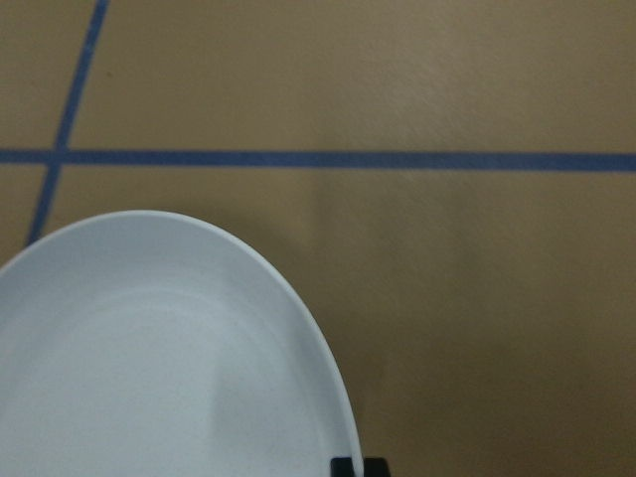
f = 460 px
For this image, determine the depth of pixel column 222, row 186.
253 mm

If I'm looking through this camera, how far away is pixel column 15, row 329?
221 mm

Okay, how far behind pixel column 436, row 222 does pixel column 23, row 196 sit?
42 mm

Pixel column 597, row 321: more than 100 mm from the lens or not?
Yep

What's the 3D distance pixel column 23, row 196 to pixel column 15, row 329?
90 mm

